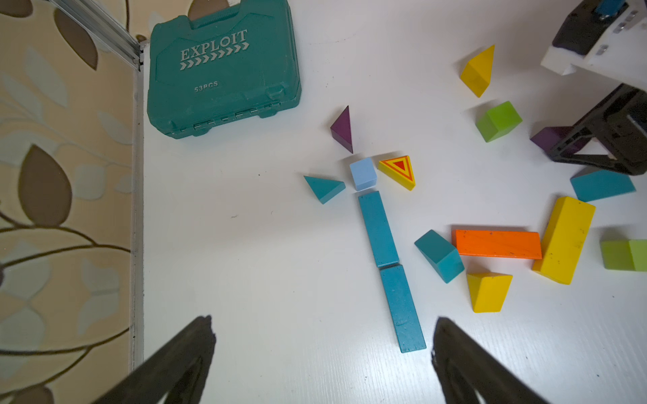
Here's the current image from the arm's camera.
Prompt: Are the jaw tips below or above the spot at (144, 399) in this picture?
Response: Above.

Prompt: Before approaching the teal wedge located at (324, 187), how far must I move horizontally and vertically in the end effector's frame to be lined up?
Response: 2 millimetres right, then 33 millimetres down.

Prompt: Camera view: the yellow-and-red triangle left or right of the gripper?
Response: Right.

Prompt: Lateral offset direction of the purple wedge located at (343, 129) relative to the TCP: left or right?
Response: Right.

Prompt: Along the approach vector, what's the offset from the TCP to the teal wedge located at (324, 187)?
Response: 216 millimetres.

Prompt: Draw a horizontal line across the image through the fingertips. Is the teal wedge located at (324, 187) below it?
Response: No.

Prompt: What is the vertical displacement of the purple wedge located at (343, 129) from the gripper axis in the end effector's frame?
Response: 30 millimetres up.

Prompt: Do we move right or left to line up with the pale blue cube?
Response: Right.

